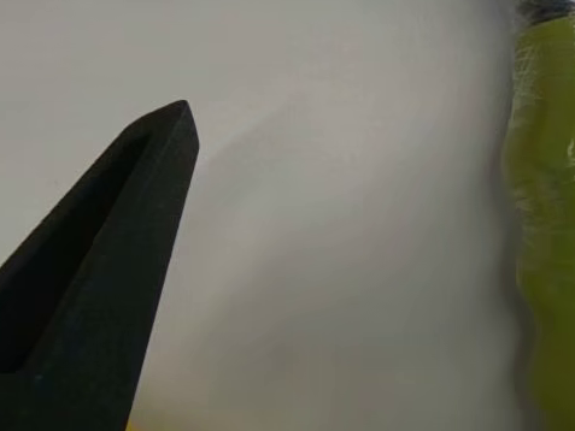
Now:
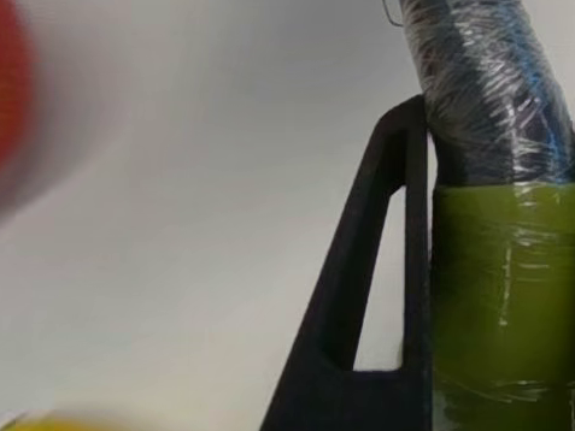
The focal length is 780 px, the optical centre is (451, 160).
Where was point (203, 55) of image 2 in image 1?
out of view
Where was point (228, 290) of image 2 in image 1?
hidden
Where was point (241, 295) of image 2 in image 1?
hidden
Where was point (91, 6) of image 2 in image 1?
out of view
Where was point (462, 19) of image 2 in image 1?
moved
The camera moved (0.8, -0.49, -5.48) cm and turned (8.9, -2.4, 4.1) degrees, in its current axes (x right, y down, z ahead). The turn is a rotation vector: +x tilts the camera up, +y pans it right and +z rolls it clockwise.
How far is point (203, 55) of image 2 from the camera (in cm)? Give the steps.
Same point in image 1: out of view, so can't triangulate
Depth ≈ 23.4 cm
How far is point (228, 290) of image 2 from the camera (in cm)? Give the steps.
Same point in image 1: hidden, so can't triangulate
Depth ≈ 21.8 cm
